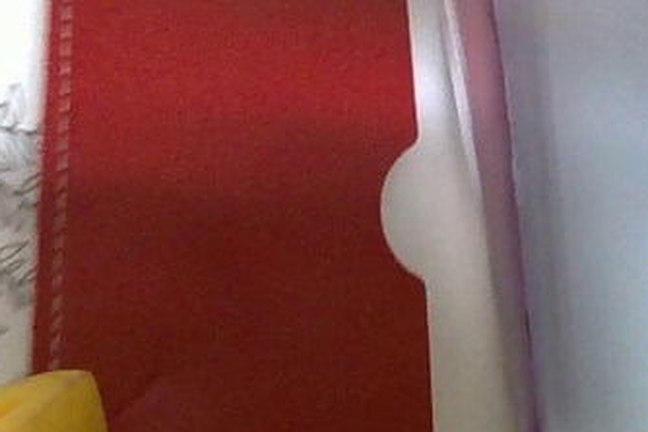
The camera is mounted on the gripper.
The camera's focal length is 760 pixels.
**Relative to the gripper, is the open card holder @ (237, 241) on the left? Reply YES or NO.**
YES.

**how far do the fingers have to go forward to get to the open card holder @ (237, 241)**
0.026 m.

